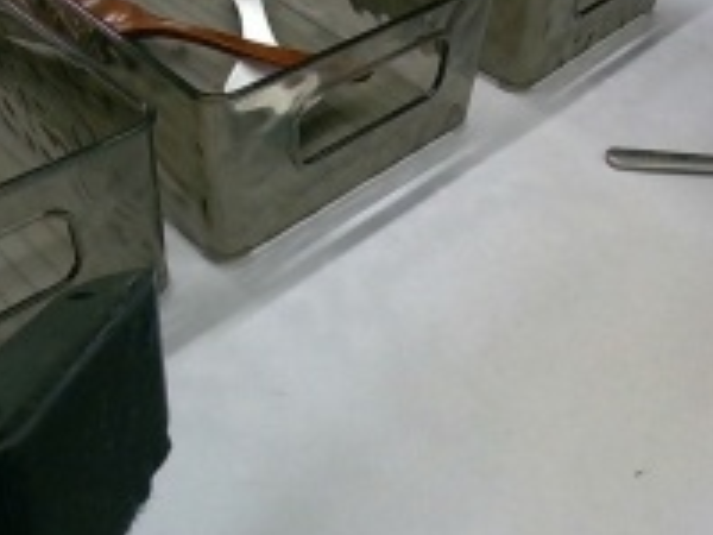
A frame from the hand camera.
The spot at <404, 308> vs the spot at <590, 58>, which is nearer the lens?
the spot at <404, 308>
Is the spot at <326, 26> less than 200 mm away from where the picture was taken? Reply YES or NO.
NO
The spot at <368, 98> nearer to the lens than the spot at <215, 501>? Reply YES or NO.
NO
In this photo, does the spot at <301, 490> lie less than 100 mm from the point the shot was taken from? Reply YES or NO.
NO
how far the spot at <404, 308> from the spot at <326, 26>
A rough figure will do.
~193 mm
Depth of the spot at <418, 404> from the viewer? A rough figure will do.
~260 mm
